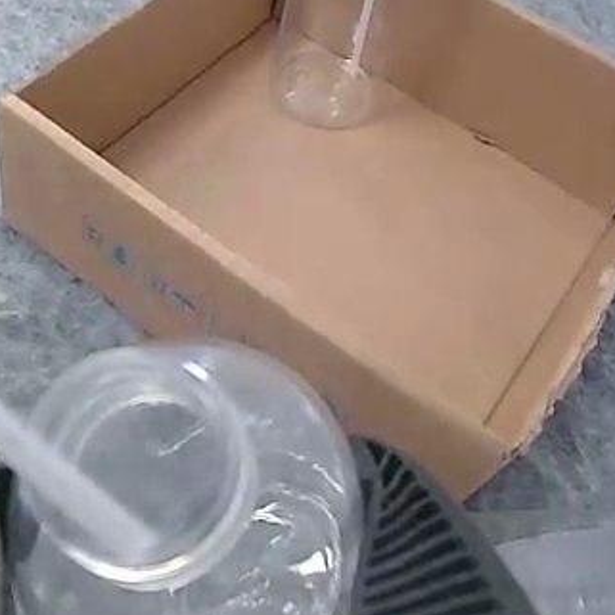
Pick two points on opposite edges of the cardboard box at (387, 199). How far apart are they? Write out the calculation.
Physical size ≈ 15.5 cm
Edge pixels: (90, 43), (602, 312)
Size in pixels = √((602 − 90)² + (312 − 43)²) = 578 px
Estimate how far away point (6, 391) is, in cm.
23.6
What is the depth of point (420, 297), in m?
0.27
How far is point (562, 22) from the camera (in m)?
0.34
